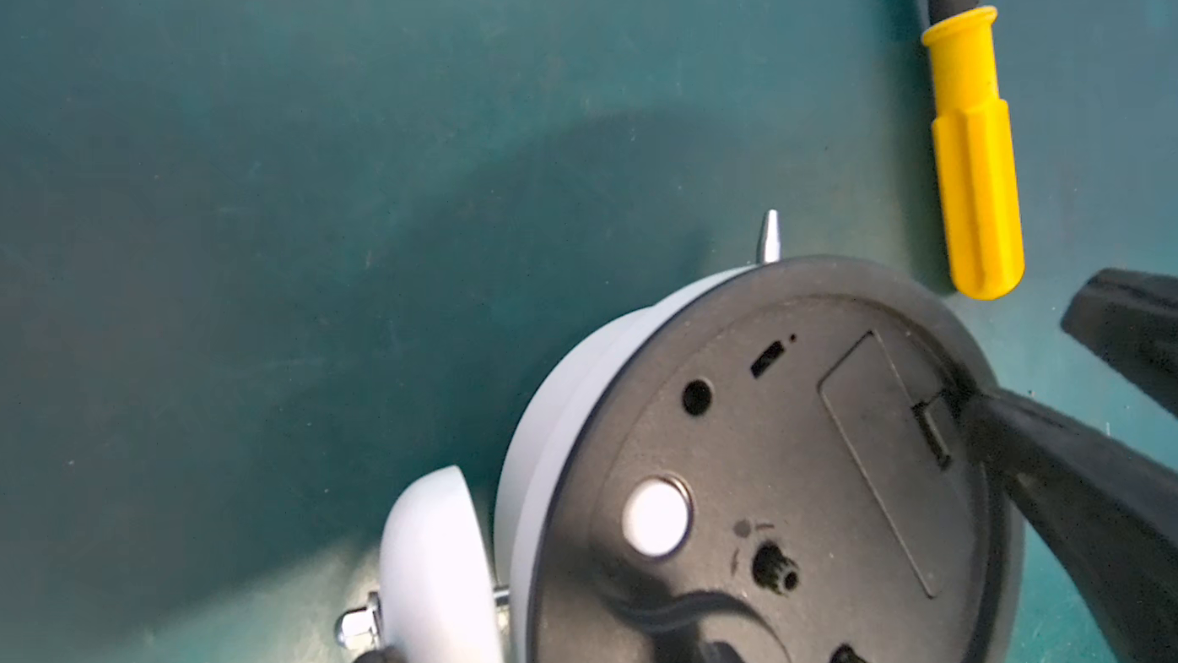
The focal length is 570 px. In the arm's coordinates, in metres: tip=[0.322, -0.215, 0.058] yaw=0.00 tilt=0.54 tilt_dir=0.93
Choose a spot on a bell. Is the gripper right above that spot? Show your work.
Bell: at (436, 600)
Going straight down, the gripper lands at: (551, 649)
Error right in the picture ~ -0.019 m
Error up in the picture ~ 0.008 m
Picture right, in the arm's axes = (cos(yaw), sin(yaw)) = (cos(0.00), sin(0.00)) = (1.000, 0.000)
Picture up, in the arm's axes = (-sin(yaw), cos(yaw)) = (0.000, 1.000)
Move = error right * picture right + error up * picture up = -0.019 * (1.000, 0.000) + 0.008 * (0.000, 1.000) = (-0.019, 0.008) m
Target = tip + move = (0.322, -0.215) + (-0.019, 0.008) = (0.303, -0.207) m
Length of the move = sqrt((-0.019)**2 + 0.008**2) = 0.021 m
Lined up (within 0.02 m)? 0.021 >= 0.02, so no
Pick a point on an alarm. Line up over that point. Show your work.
Alarm: at (761, 529)
Going straight down, the gripper lands at: (551, 649)
Error right in the picture ~ 0.040 m
Error up in the picture ~ 0.015 m
Picture right, in the arm's axes = (cos(yaw), sin(yaw)) = (cos(0.00), sin(0.00)) = (1.000, 0.000)
Picture up, in the arm's axes = (-sin(yaw), cos(yaw)) = (0.000, 1.000)
Move = error right * picture right + error up * picture up = 0.040 * (1.000, 0.000) + 0.015 * (0.000, 1.000) = (0.040, 0.015) m
Target = tip + move = (0.322, -0.215) + (0.040, 0.015) = (0.362, -0.200) m
Length of the move = sqrt(0.040**2 + 0.015**2) = 0.043 m
Lined up to begin with (within 0.02 m)? 0.043 >= 0.02, so no
